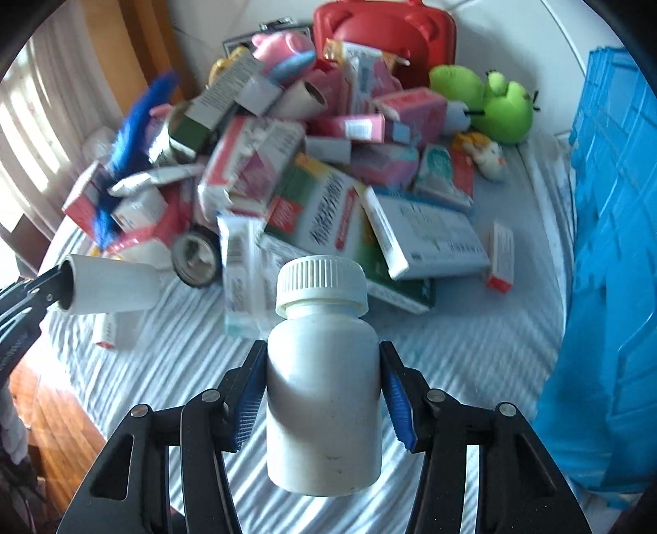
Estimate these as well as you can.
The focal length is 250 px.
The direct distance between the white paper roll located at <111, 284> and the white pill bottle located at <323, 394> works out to 19.5 centimetres.
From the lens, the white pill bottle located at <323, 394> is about 8.8 centimetres away.
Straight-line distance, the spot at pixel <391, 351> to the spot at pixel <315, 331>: 3.6 centimetres.
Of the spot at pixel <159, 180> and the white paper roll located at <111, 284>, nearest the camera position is the white paper roll located at <111, 284>.
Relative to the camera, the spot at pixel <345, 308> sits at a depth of 10.9 centimetres.
